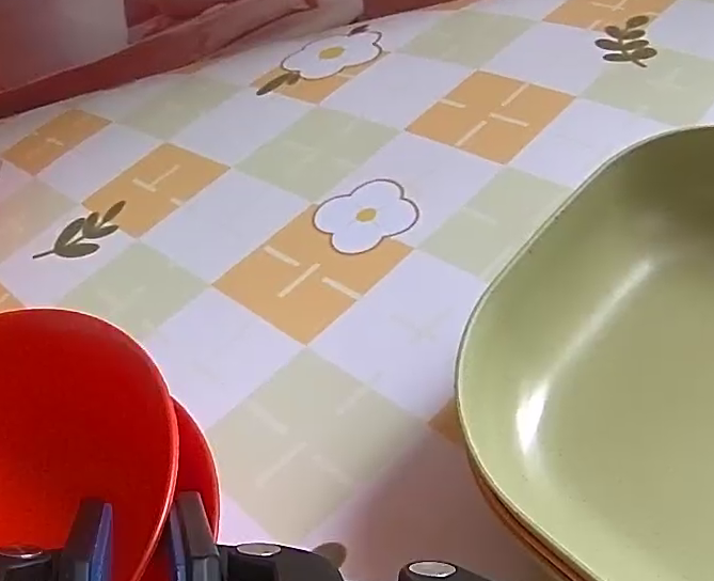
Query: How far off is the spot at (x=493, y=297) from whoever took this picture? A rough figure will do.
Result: 207 mm
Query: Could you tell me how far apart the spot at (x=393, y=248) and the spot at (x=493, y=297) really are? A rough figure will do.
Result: 96 mm
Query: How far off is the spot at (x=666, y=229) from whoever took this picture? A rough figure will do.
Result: 232 mm
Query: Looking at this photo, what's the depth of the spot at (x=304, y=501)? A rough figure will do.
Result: 230 mm
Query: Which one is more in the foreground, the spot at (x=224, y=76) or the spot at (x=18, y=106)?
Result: the spot at (x=224, y=76)
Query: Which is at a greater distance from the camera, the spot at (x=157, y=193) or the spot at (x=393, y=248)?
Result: the spot at (x=157, y=193)
